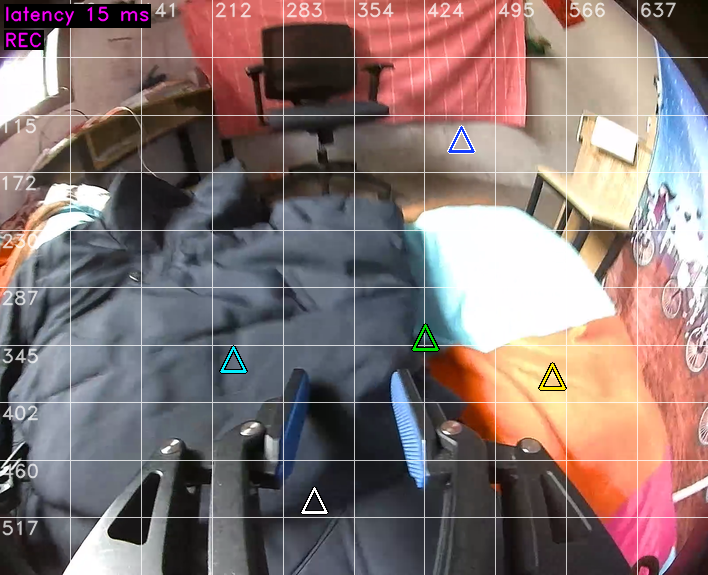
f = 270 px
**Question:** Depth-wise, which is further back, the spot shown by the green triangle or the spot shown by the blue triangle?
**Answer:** the spot shown by the blue triangle

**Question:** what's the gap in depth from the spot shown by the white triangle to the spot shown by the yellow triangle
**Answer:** roughly 0.063 metres

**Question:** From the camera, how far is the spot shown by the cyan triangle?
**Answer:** roughly 0.148 metres

